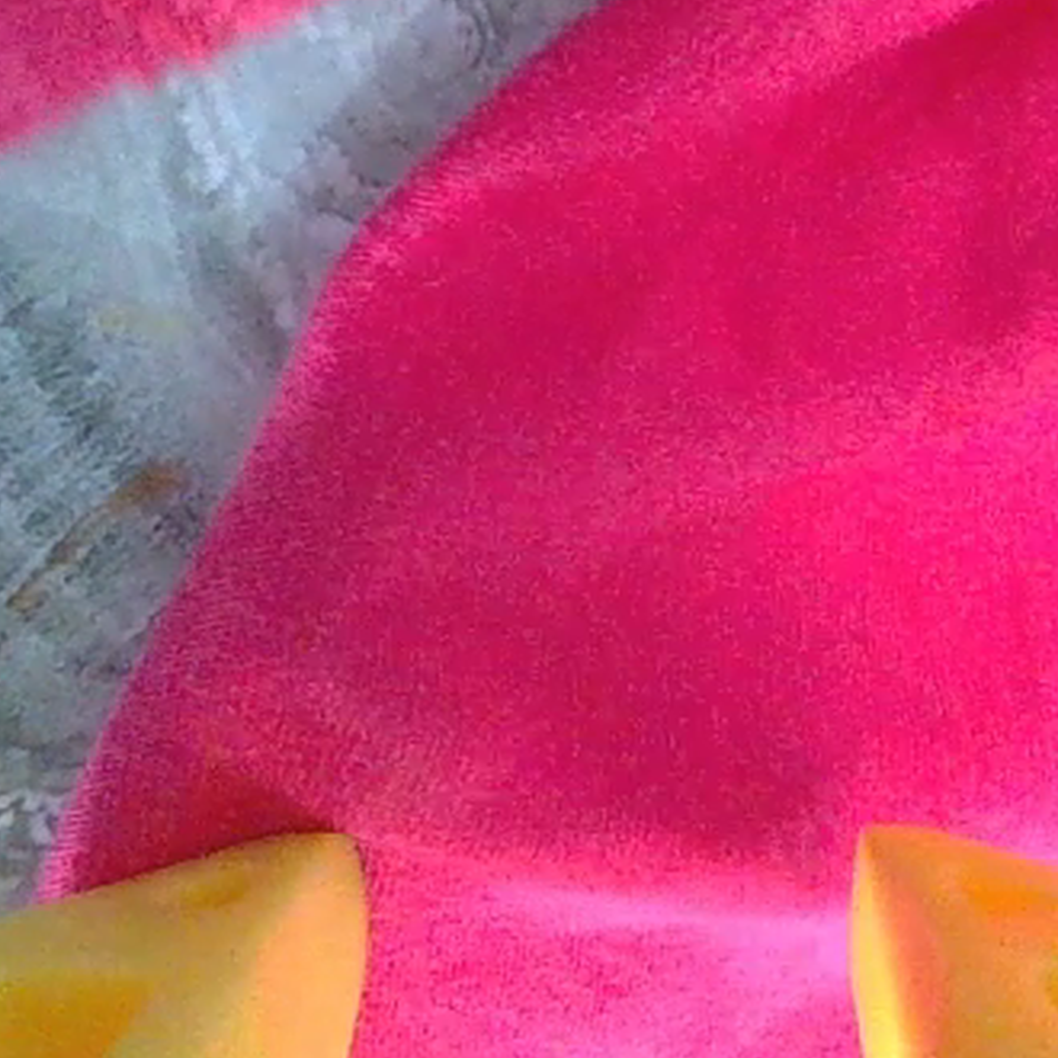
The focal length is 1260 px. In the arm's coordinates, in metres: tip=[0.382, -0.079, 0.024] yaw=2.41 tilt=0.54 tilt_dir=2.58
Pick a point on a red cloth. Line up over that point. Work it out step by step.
Red cloth: at (973, 373)
Where the gripper would land: (597, 898)
Gap right in the picture ≈ 0.027 m
Gap up in the picture ≈ 0.038 m
Picture right, in the arm's axes = (cos(yaw), sin(yaw)) = (cos(2.41), sin(2.41)) = (-0.744, 0.668)
Picture up, in the arm's axes = (-sin(yaw), cos(yaw)) = (-0.668, -0.744)
Move = gap right · picture right + gap up · picture up = 0.027 · (-0.744, 0.668) + 0.038 · (-0.668, -0.744) = (-0.045, -0.010) m
New position = tip + move = (0.382, -0.079) + (-0.045, -0.010) = (0.337, -0.089) m
Distance to move = √((-0.045)² + (-0.010)²) = 0.046 m
Lined up already (within 0.02 m)? 0.046 ≥ 0.02, so no
